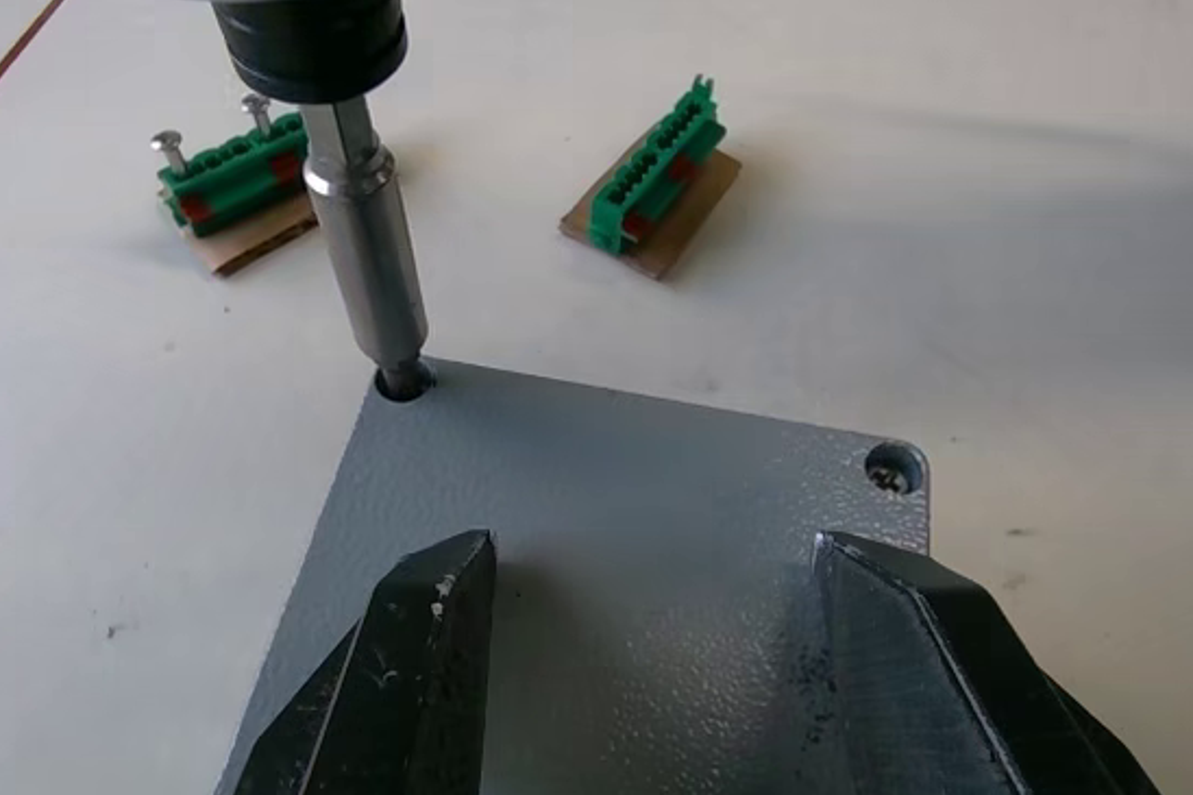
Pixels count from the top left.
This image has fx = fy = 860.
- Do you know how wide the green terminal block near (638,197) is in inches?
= 0.5
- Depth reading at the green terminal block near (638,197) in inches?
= 7.4
